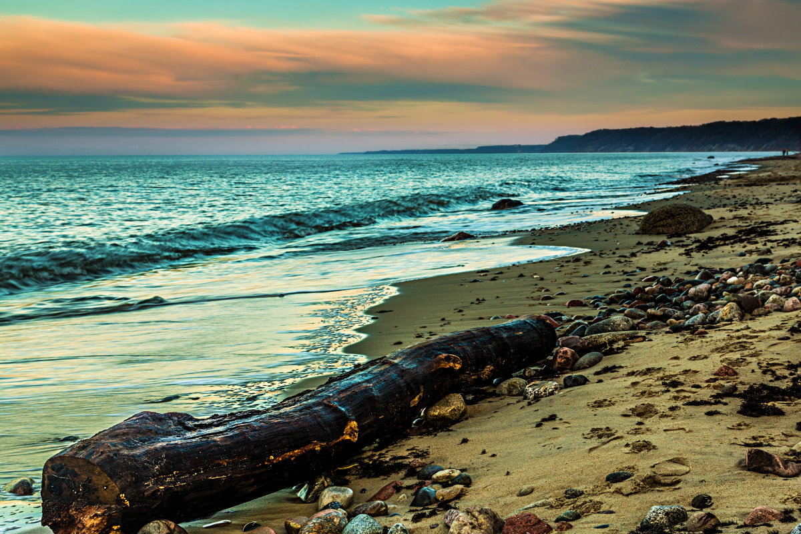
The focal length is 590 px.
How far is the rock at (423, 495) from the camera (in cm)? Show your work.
Edge pixels: (411, 501), (437, 501)
True span ≈ 13.5 cm
Span in pixels = 437 - 411 = 26 px
Distance = focal length × true span / span in pixels = 590 × 13.5 / 26 = 306.3 cm
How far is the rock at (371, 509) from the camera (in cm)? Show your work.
Edge pixels: (349, 511), (388, 511)
True span ≈ 20.8 cm
Span in pixels = 388 - 349 = 39 px
Distance = focal length × true span / span in pixels = 590 × 20.8 / 39 = 314.7 cm
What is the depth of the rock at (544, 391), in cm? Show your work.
Edge pixels: (523, 396), (560, 385)
True span ≈ 28.8 cm
Span in pixels = √((560 - 523)² + (396 - 385)²) = 39 px
Distance = focal length × true span / span in pixels = 590 × 28.8 / 39 = 435.7 cm
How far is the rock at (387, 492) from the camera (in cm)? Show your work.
Edge pixels: (368, 502), (399, 480)
True span ≈ 22.1 cm
Span in pixels = √((399 - 368)² + (502 - 480)²) = 38 px
Distance = focal length × true span / span in pixels = 590 × 22.1 / 38 = 343.1 cm
